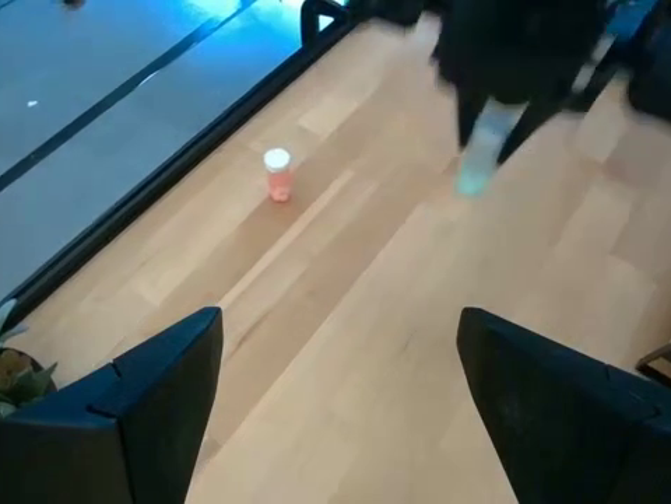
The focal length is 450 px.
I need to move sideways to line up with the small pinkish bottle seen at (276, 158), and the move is 3cm left.
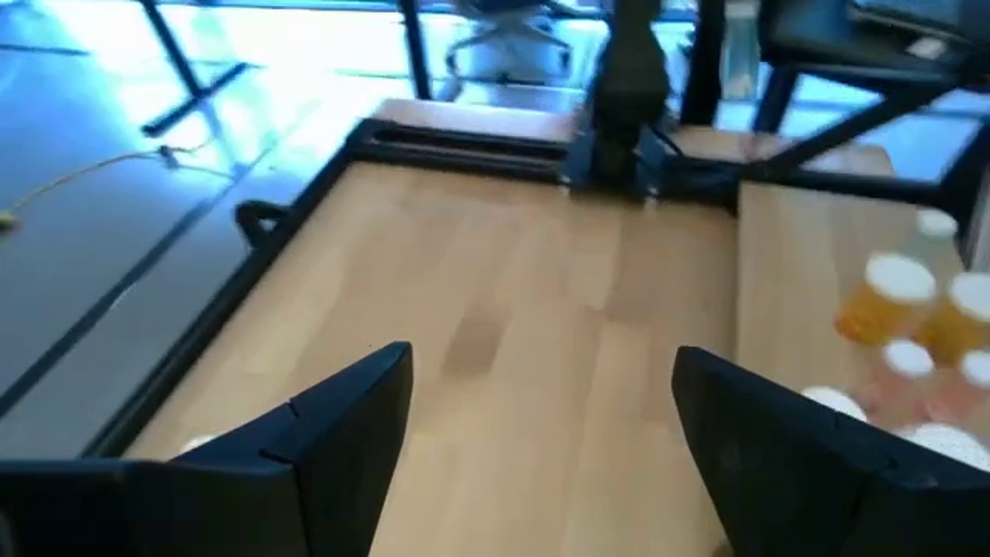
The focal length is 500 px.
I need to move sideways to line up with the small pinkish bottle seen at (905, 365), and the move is 26cm right.
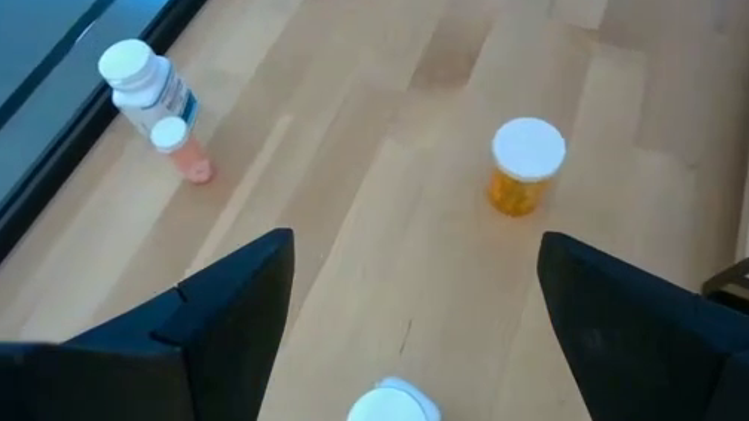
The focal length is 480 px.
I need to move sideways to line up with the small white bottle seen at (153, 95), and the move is 18cm left.
